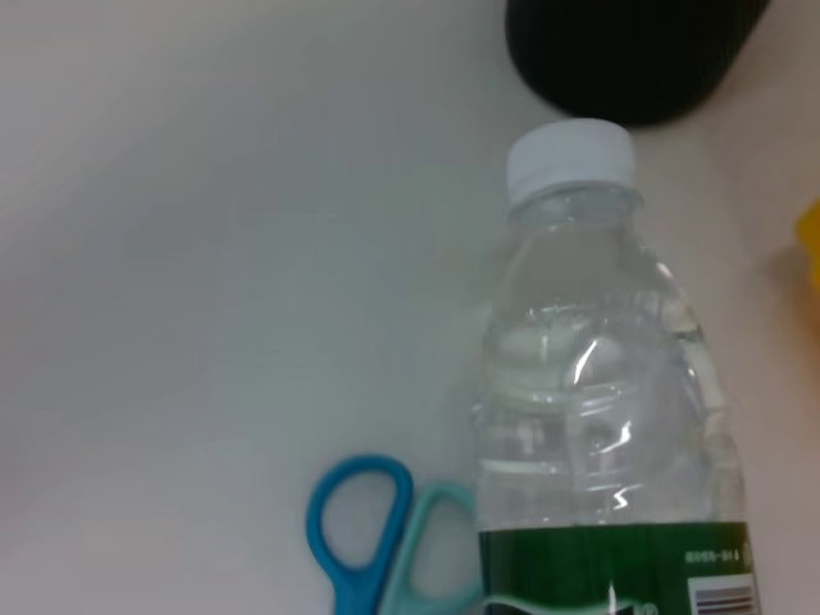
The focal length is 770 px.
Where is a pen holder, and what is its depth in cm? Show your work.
Location: (628, 53)
Edges: (514, 64), (730, 64)
Size in the image = 730 - 514 = 216 px
Actual size ~ 6.8 cm
Distance = focal length * actual size / size in the image = 770 * 6.8 / 216 = 24.2 cm
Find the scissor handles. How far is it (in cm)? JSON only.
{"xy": [373, 525], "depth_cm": 21.8}
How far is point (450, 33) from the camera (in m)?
0.276
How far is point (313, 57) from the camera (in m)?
0.271
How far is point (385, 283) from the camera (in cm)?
24.4
